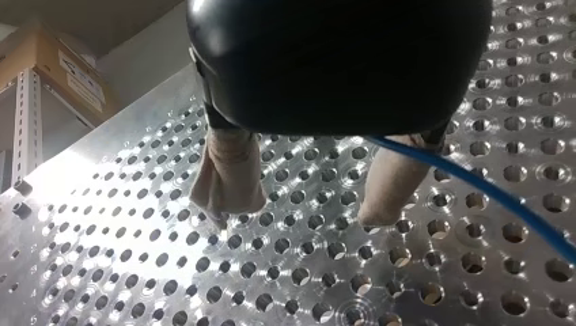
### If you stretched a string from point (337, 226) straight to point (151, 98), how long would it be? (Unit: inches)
Approximately 8.5 in.

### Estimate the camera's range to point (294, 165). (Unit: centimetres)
Approximately 22.9 cm.

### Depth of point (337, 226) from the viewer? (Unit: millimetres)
Estimated at 194 mm.

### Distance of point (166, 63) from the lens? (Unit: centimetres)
About 187.9 cm.

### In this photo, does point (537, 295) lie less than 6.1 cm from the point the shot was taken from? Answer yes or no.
no

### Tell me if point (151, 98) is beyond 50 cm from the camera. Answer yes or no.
no

